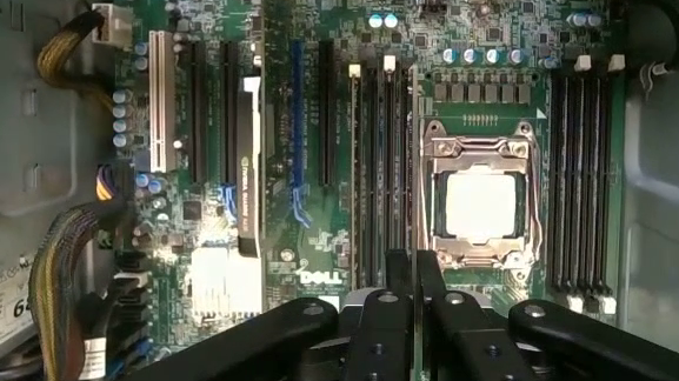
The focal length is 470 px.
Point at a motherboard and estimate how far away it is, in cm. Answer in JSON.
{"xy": [312, 122], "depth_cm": 29.2}
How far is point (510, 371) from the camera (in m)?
0.077
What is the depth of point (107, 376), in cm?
25.7
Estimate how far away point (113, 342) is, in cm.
26.6
